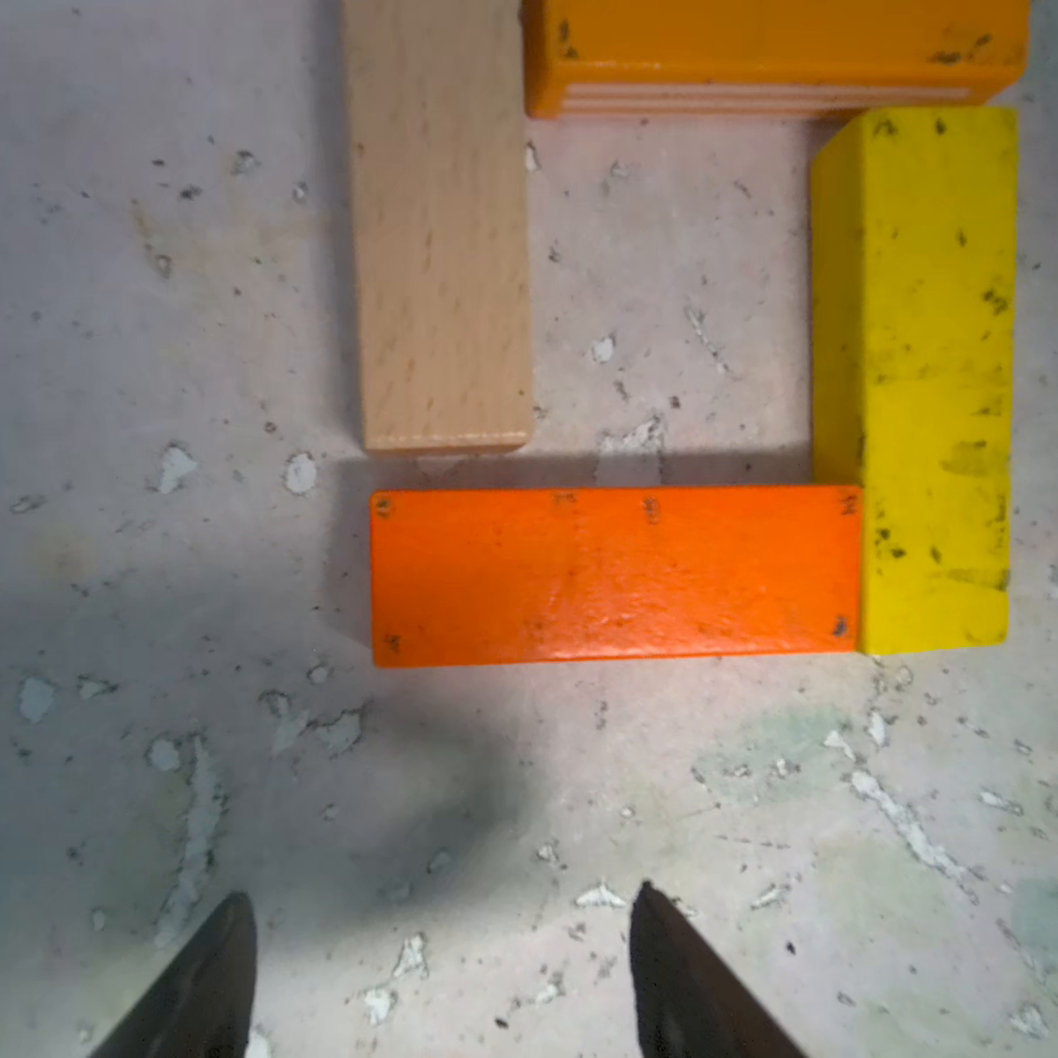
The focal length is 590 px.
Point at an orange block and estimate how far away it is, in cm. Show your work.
Location: (527, 575)
Opposite edges: (372, 579), (859, 573)
Size in pixels = √((859 - 372)² + (579 - 573)²) = 487 px
Physical size ≈ 8.9 cm
Distance = focal length × physical size / size in pixels = 590 × 8.9 / 487 = 10.8 cm
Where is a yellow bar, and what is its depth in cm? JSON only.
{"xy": [915, 174], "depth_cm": 10.4}
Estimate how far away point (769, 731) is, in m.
0.122
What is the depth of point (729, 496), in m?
0.106
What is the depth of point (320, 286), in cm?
10.7
